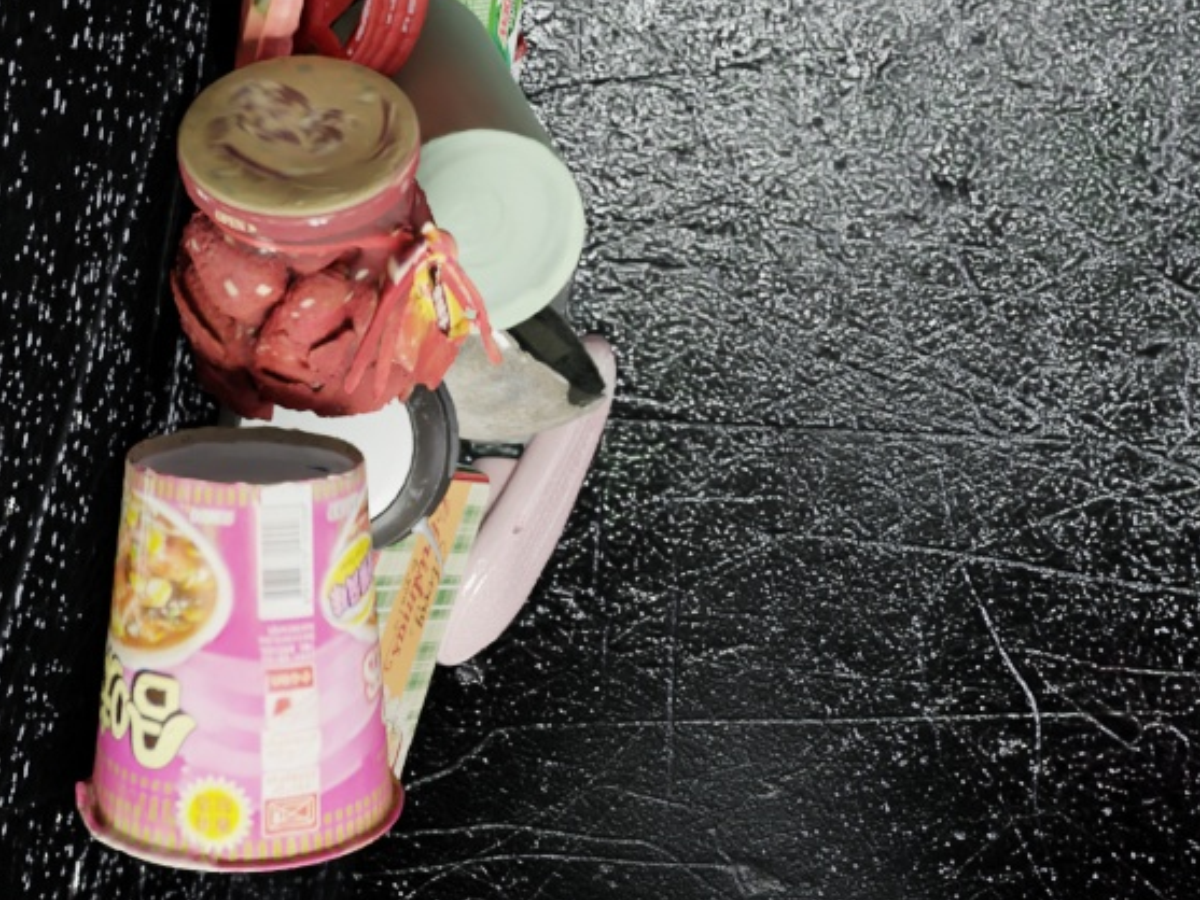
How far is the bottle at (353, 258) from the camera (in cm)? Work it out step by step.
Edges: (333, 57), (333, 417)
Actual span ≈ 10.9 cm
Span in pixels = 417 − 57 = 360 px
Focal length ≈ 1980 px
Depth = focal length × actual span ÷ span in pixels = 1980 × 10.9 ÷ 360 = 60.0 cm
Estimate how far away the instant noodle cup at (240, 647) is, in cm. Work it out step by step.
Edges: (240, 429), (240, 866)
Actual span ≈ 12.9 cm
Span in pixels = 866 − 429 = 437 px
Depth = focal length × actual span ÷ span in pixels = 1980 × 12.9 ÷ 437 = 58.4 cm
